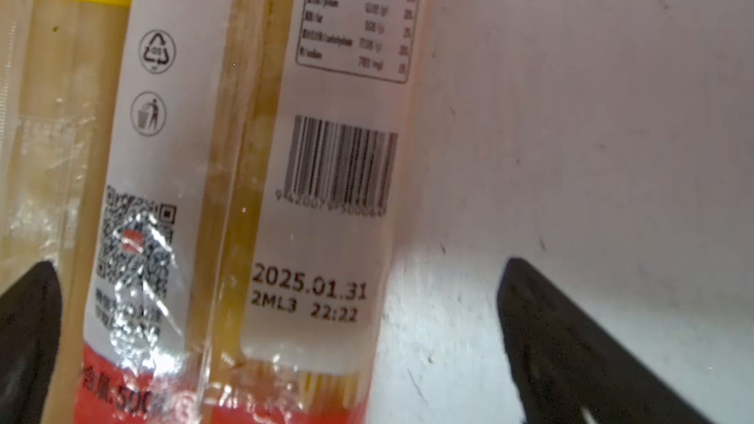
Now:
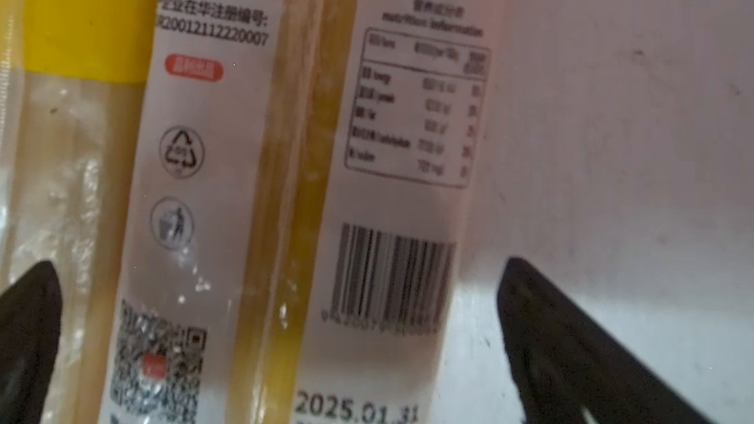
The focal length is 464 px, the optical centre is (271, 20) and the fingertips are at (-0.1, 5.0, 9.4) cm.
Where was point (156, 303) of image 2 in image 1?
[135, 184]
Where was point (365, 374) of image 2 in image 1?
[315, 250]
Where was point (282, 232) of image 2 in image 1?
[242, 121]
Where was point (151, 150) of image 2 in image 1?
[132, 51]
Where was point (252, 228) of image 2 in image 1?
[216, 116]
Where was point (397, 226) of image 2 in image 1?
[343, 116]
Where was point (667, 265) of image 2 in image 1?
[606, 169]
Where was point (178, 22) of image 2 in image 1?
out of view
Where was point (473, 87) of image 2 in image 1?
out of view
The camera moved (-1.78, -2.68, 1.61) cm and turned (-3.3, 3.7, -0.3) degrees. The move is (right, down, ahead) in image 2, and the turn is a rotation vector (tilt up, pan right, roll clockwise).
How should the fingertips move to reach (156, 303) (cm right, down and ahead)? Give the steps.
Match in image 1: (135, 184)
Lens distortion: small
With the camera's turn undone = (135, 184) rotated by (3.3, -3.7, 0.3) degrees = (104, 157)
Shift in y = 157 - 303 = -146 px
Pixels from centre = 157 - 20 = 137 px
Depth = (focal length * move down - pixels from centre * move ahead) / shift = (464 * (-2.68) - 137 * 1.61) / (-146) = (-1243.52 - 220.57) / (-146) = -1464.09 / (-146) = 10.0 cm
Right of the camera: about -2.5 cm
Down from the camera: about 5.7 cm
From the fingertips = (right, down, depth) - fingertips = (-2.5, 5.7, 10.0) - (-0.1, 5.0, 9.4) = (-2.4, 0.7, 0.6) cm
Between the fingers? maybe
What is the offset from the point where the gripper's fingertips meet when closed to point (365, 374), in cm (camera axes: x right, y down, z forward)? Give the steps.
Match in image 1: (315, 250)
Lens distortion: small
With the camera's turn undone = (315, 250) rotated by (3.3, -3.7, 0.3) degrees = (283, 217)
Shift in y = 217 - 374 = -157 px
Pixels from centre = 217 - 20 = 197 px
Depth = (focal length * move down - pixels from centre * move ahead) / shift = (464 * (-2.68) - 197 * 1.61) / (-157) = (-1243.52 - 317.17) / (-157) = -1560.69 / (-157) = 9.9 cm
Right of the camera: about 2.0 cm
Down from the camera: about 7.1 cm
From the fingertips = (right, down, depth) - fingertips = (2.0, 7.1, 9.9) - (-0.1, 5.0, 9.4) = (2.1, 2.1, 0.5) cm
Between the fingers? no
